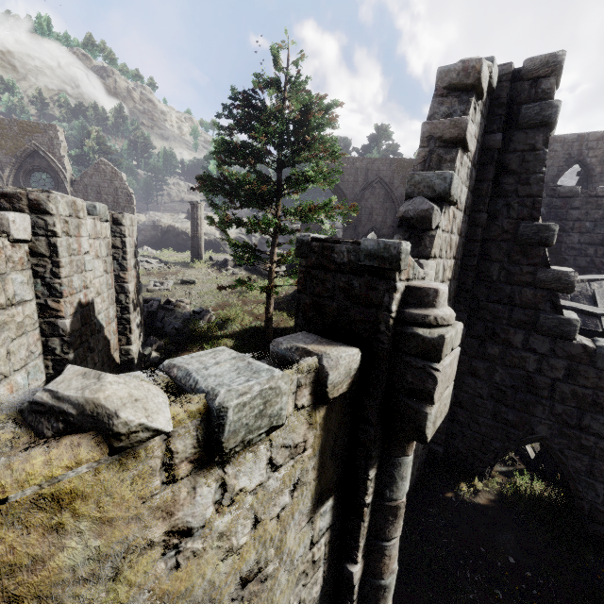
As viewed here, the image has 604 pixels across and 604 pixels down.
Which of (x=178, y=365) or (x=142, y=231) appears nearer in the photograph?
(x=178, y=365)

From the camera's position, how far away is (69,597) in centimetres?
142

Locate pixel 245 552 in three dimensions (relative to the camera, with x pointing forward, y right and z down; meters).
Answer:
(2.44, -0.45, 2.02)

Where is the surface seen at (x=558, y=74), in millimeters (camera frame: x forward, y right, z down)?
(6031, 5117, -4552)

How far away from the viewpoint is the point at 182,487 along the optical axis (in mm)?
1828

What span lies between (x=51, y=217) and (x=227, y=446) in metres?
4.92

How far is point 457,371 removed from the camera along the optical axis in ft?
25.1

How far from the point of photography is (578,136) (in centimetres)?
1638

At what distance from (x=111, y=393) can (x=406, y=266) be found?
2.79 m

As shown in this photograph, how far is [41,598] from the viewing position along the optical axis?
4.36 feet

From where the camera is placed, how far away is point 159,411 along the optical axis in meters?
1.59

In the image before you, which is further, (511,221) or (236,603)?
(511,221)

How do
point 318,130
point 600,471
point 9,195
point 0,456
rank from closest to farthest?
point 0,456
point 9,195
point 600,471
point 318,130

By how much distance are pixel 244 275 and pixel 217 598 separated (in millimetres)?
21078

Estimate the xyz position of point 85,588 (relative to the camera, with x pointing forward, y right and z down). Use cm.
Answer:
(147, -106, 140)

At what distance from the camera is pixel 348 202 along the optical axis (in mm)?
24141

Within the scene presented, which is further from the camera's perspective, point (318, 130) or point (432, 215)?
point (318, 130)

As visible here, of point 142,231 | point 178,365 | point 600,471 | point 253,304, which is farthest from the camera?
point 142,231

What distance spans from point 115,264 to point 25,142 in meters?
20.2

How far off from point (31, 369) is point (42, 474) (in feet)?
15.7

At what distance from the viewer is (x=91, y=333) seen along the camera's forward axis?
240 inches

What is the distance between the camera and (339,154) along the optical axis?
12.0 m

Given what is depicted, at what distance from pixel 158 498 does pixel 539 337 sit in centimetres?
778
